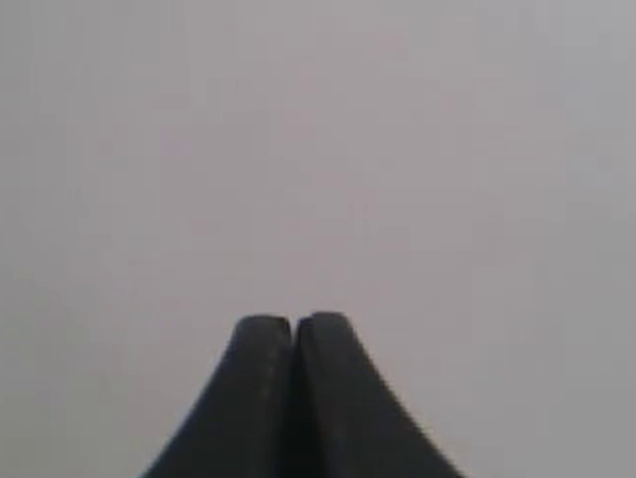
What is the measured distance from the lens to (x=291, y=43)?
66.7cm

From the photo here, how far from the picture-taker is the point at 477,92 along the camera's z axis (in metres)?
0.674

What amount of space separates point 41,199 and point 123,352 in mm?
122

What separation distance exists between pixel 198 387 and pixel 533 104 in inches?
12.17

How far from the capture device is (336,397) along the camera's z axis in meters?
0.097

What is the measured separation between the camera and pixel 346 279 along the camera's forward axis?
27.10 inches

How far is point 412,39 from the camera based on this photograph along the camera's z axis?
26.32 inches

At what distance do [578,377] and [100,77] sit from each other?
1.301 feet

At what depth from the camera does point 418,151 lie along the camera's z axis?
2.228 feet

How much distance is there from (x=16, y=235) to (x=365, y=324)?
254mm

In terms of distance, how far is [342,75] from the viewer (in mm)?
671

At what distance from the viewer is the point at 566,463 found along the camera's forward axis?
0.708 m

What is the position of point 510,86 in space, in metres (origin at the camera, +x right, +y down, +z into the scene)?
(0.135, -0.107, 0.675)

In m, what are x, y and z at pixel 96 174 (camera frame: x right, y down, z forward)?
(-0.156, -0.045, 0.673)

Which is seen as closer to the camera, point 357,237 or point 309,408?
point 309,408

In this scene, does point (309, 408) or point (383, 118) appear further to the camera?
point (383, 118)

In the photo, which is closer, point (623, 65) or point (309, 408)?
point (309, 408)

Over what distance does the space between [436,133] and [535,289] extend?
0.425 feet

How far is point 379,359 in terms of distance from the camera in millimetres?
694

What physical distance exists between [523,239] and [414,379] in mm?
125

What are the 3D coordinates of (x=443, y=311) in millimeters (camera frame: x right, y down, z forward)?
(88, 50, 692)
